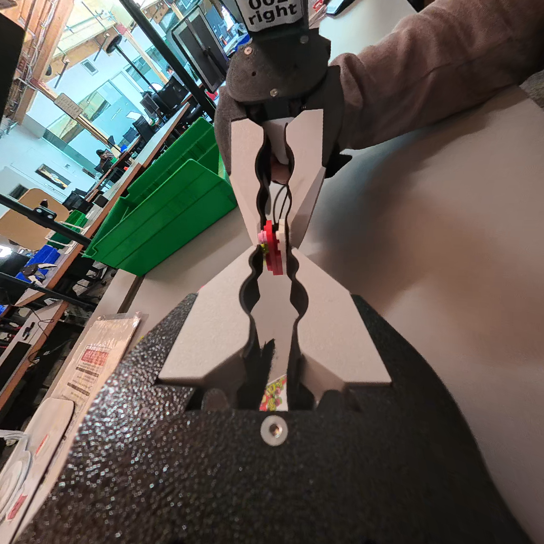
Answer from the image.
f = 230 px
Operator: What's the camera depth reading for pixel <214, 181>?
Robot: Around 34.3 centimeters.
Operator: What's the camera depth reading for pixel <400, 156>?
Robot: Around 23.5 centimeters.
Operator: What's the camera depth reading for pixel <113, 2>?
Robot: Around 470.0 centimeters.
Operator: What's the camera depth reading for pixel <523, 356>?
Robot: Around 11.5 centimeters.
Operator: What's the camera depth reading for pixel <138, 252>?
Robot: Around 42.5 centimeters.
